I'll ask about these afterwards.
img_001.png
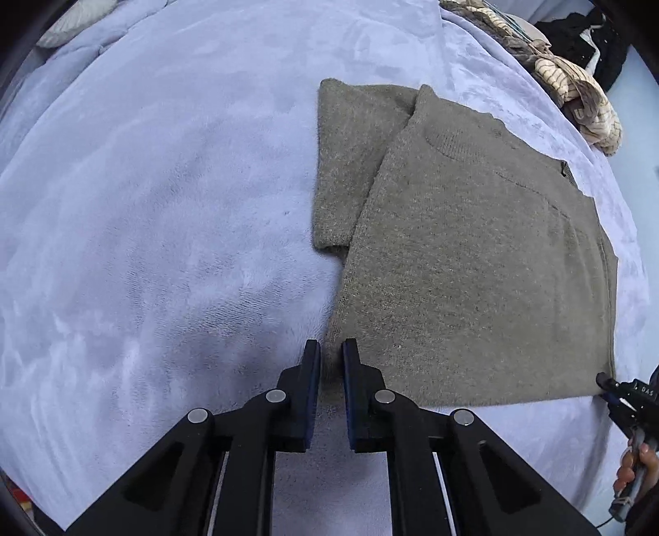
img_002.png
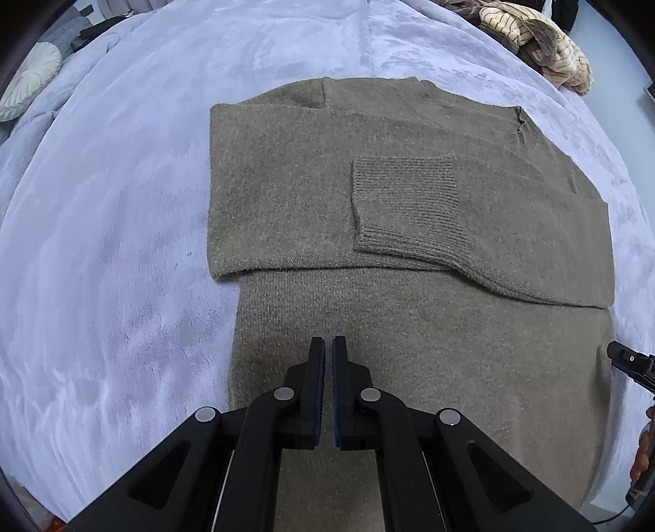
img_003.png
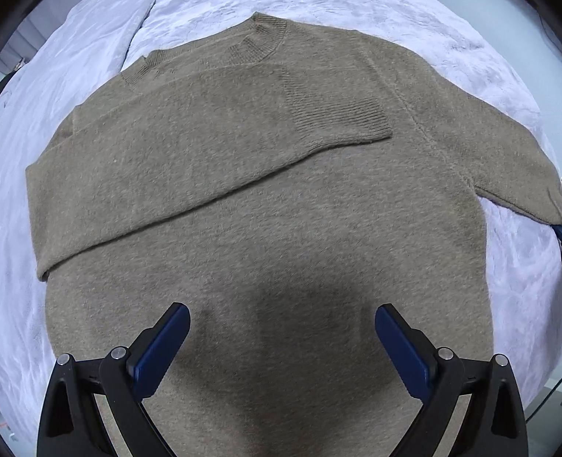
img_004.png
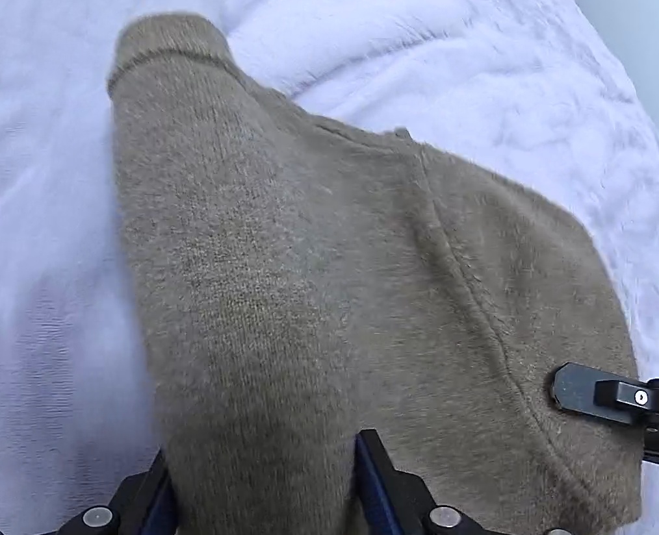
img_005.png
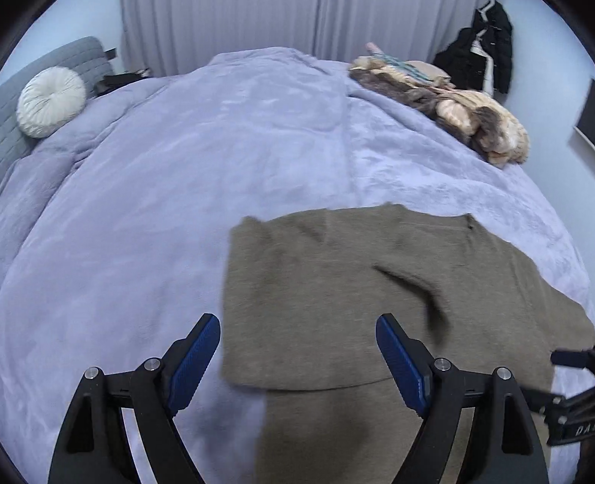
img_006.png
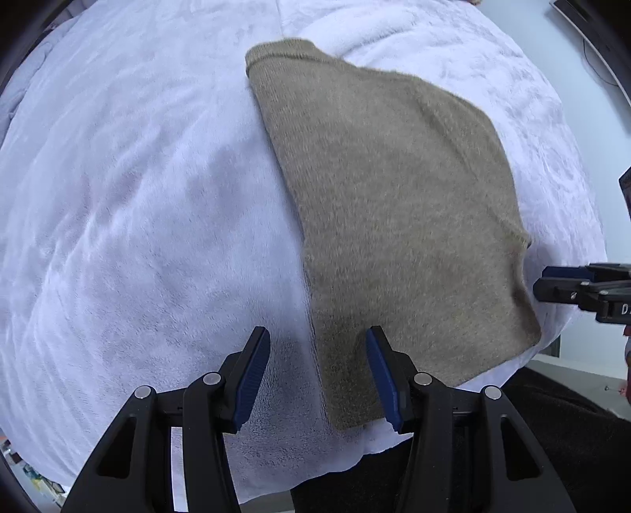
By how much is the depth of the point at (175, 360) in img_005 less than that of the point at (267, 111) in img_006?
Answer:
0.078 m.
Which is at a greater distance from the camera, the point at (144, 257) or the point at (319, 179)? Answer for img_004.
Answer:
The point at (319, 179).
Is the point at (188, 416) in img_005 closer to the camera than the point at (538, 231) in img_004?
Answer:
Yes.
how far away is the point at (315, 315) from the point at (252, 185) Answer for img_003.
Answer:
0.101 m.
